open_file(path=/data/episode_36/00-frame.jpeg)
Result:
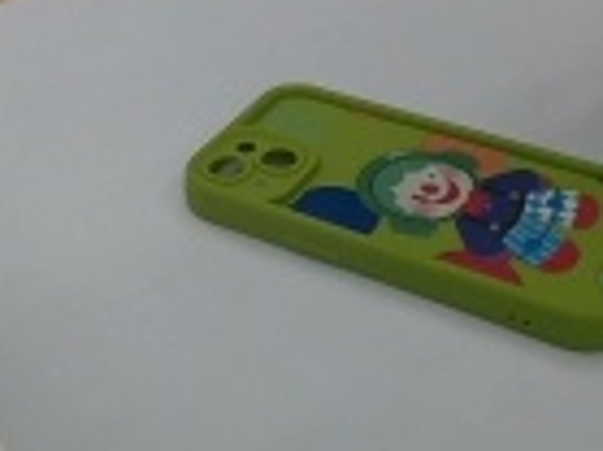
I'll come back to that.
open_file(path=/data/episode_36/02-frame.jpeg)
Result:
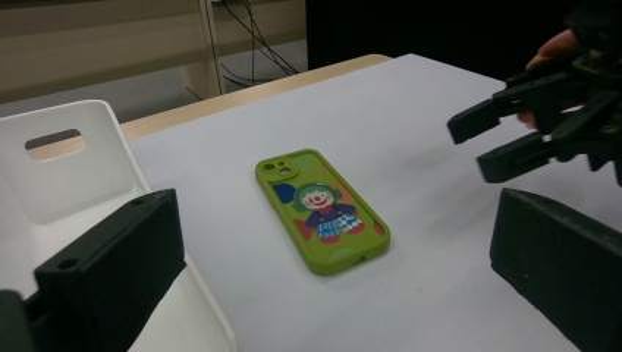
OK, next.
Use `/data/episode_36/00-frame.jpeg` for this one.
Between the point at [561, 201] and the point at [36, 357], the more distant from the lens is the point at [561, 201].
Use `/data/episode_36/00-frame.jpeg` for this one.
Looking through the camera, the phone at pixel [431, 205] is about thirty centimetres away.
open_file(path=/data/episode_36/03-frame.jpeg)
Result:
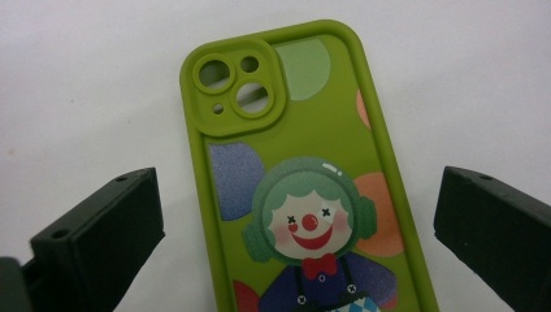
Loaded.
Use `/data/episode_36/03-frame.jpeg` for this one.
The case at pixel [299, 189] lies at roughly eleven centimetres from the camera.
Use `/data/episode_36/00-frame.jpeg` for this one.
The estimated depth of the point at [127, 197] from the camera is thirty-two centimetres.
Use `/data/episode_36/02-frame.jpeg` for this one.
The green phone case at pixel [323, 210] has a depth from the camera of twenty-eight centimetres.
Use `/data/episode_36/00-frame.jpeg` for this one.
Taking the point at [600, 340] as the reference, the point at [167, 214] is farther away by five centimetres.
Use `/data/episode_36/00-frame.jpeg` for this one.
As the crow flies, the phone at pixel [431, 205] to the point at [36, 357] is thirteen centimetres.
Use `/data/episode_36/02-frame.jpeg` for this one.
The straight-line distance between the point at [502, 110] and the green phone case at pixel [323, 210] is seventeen centimetres.
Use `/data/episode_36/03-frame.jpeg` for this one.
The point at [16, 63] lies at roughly thirteen centimetres from the camera.
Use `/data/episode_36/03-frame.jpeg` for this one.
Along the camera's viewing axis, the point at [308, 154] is eleven centimetres out.
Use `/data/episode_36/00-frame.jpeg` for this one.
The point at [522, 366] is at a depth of twenty-six centimetres.
